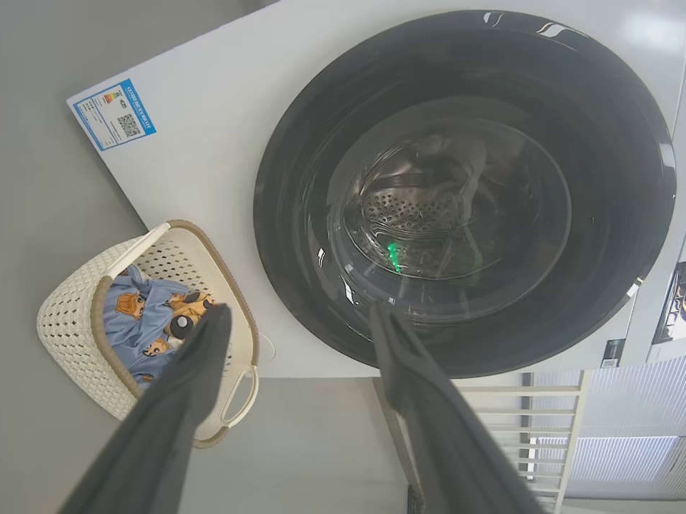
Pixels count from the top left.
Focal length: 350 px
### Taking depth into account, what's the distance between the white rack at (525,427) and the spot at (300,173)? (Unit: centimeters)
217.6

### Determine whether the spot at (602,205) is positioned at a distance of less than 20 centimetres from the camera.
no

### Need the closer of the spot at (522,235) and the white rack at (525,427) to the camera.
spot at (522,235)

### closest to cam between the spot at (171,179) and the spot at (291,463)?
spot at (171,179)

### is the spot at (301,470) more distant from the lens than the spot at (353,54)
yes

### What's the distance between the spot at (522,235) and the spot at (171,179)? (Unit: centimeters)
46.9

### Estimate, in the real 3D scene, the distance from the spot at (291,463) to the spot at (602,205). (Unit: centimeters)
89.7

### What's the range from the camera to the spot at (300,173)? (Unit: centimeters)
41.5

